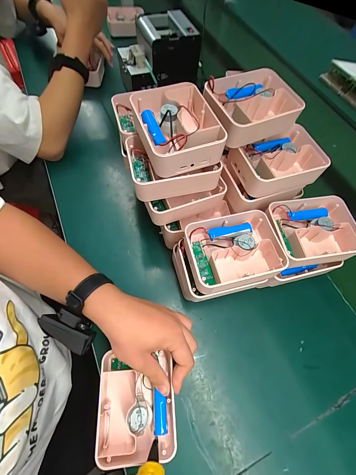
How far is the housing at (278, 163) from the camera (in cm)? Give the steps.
Edges: (238, 180), (320, 147)
Actual size ≈ 13.6 cm
Apparent size = √((320 - 238)² + (180 - 147)²) = 88 px
Focal length ≈ 230 px
Distance from the camera = focal length · actual size / apparent size = 230 · 13.6 / 88 = 35.5 cm
